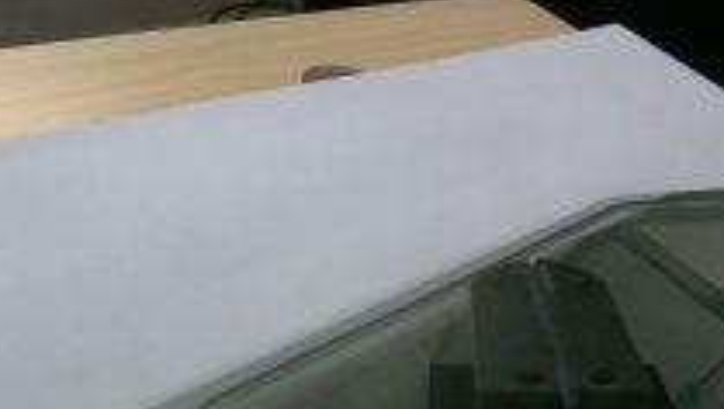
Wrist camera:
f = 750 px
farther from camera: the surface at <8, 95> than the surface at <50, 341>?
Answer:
yes
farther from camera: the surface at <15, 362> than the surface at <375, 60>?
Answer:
no
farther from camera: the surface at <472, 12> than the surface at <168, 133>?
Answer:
yes
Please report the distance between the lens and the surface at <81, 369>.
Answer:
approximately 23.3 cm
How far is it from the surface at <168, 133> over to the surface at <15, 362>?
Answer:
approximately 13.1 cm
